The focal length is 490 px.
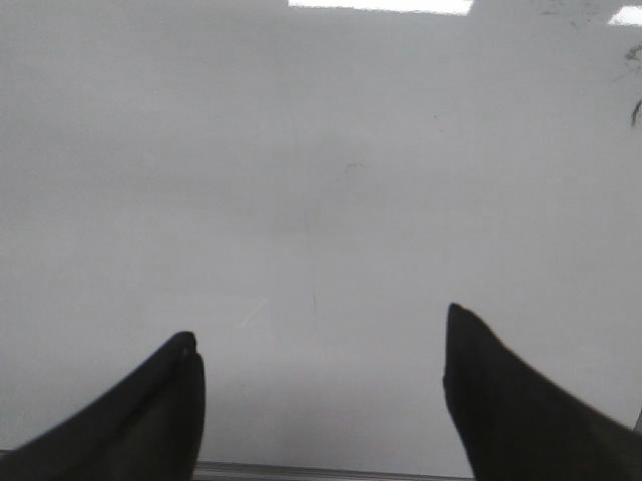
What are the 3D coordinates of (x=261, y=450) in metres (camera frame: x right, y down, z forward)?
(-0.044, 0.173, 0.389)

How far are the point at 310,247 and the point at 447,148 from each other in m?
0.10

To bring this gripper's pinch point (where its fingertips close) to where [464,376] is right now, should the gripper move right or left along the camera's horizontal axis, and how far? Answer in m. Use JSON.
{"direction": "right", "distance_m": 0.028}

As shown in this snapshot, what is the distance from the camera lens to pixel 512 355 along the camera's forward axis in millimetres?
96

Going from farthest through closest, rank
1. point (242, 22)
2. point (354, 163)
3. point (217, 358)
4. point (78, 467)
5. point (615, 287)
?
1. point (217, 358)
2. point (615, 287)
3. point (354, 163)
4. point (242, 22)
5. point (78, 467)

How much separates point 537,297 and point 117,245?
0.28 meters

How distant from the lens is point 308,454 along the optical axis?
0.39 m

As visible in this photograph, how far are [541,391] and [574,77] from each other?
0.793 ft

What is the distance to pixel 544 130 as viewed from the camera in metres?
0.28

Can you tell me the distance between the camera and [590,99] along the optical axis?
10.87 inches

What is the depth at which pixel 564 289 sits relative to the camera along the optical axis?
0.32 m

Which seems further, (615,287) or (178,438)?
(615,287)

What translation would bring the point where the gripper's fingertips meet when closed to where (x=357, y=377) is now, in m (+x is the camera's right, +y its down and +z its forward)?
(0.026, 0.075, 0.241)

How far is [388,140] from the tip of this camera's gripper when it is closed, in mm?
195

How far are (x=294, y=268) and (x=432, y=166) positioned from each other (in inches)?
4.29

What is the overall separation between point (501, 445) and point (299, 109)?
0.23 metres

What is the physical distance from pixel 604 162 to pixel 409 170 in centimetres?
11.2

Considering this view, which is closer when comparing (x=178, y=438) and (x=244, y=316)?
(x=178, y=438)

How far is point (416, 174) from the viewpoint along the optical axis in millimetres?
296

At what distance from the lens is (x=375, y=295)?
0.33 meters

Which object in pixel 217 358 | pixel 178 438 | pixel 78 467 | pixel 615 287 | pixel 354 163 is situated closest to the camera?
pixel 78 467

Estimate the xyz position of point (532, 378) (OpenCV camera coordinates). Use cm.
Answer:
(3.7, 2.6, 8.7)

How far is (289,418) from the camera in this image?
1.232 ft

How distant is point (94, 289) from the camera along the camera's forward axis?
337 mm

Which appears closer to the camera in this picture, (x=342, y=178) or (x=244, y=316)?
(x=342, y=178)

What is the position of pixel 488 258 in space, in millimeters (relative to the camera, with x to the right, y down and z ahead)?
(108, 18, 316)

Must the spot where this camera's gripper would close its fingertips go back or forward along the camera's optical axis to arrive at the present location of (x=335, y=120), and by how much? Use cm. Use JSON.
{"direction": "forward", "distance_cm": 16.9}
